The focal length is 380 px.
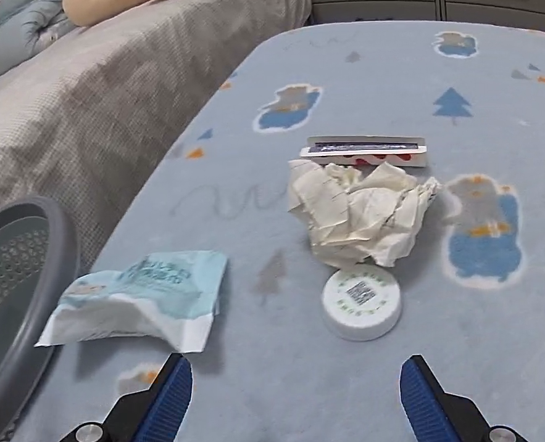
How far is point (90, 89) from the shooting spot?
0.55 metres

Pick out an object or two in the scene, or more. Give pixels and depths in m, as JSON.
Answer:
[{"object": "white round lid", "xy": [361, 304], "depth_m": 0.174}, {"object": "blue blanket-covered table", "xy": [513, 344], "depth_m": 0.146}, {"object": "crumpled paper wad", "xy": [361, 212], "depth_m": 0.174}, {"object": "wet-wipe packet", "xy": [139, 304], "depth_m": 0.175}, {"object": "flat wrapper strip", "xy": [365, 149], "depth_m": 0.249}]

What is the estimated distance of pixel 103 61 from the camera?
0.57 m

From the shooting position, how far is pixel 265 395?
16.4 cm

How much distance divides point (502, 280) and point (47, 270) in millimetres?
283

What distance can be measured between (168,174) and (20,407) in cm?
21.9

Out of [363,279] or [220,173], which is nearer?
[363,279]

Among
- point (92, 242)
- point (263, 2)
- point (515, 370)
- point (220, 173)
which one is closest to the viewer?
point (515, 370)

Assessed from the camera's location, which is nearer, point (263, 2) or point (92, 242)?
point (92, 242)

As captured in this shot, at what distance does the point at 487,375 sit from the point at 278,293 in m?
0.12

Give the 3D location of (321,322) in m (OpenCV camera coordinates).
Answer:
(0.025, 0.051, 0.185)

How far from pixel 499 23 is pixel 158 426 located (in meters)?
1.39

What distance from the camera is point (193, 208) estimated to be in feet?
0.90

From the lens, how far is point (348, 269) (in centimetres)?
18.8

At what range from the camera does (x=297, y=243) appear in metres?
0.23

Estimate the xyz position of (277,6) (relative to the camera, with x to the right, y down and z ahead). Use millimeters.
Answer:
(5, -645, 1005)

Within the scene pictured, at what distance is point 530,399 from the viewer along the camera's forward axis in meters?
0.13

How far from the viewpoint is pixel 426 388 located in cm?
8.9
